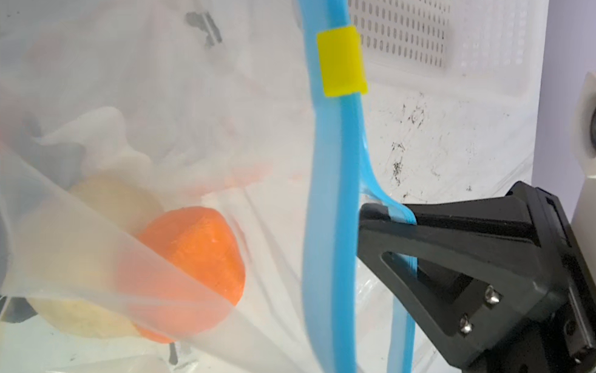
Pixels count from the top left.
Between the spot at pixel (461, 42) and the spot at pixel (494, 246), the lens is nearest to the spot at pixel (494, 246).
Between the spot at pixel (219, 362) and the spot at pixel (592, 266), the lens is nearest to the spot at pixel (592, 266).
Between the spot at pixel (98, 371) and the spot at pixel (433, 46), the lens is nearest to the spot at pixel (98, 371).
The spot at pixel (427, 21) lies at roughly 47.4cm from the camera.
